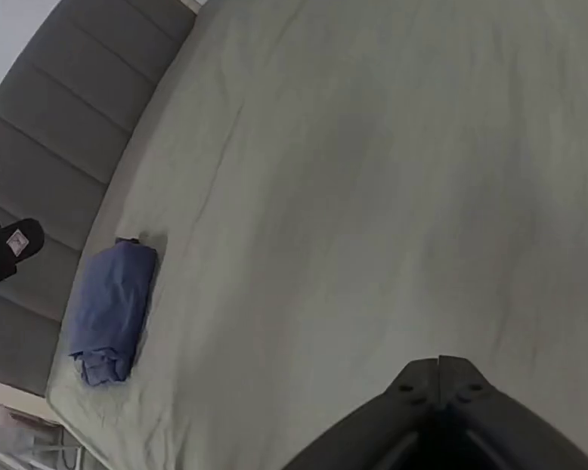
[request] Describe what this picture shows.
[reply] A folded blue cloth lies on a bed with a pale greenish sheet, next to a grey padded headboard, with dark gripper fingers at the bottom edge.
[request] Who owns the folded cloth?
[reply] Can't tell from the photo.
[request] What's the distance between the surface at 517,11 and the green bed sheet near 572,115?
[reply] They're about 13.5 cm apart.
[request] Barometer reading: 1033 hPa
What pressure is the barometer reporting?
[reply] The barometer is reporting 1033 hPa.
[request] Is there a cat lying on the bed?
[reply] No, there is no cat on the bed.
